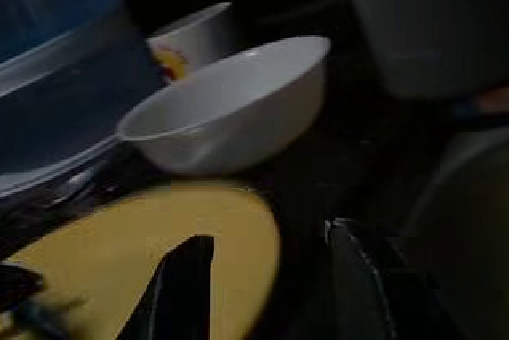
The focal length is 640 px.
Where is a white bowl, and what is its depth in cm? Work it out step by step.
Location: (224, 119)
Endpoints: (145, 154), (324, 72)
Span in pixels = √((324 - 145)² + (154 - 72)²) = 197 px
Physical span ≈ 12.6 cm
Depth = focal length × physical span / span in pixels = 640 × 12.6 / 197 = 40.9 cm
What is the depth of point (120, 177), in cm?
49.8
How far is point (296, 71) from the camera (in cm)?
45.6
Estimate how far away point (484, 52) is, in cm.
38.3
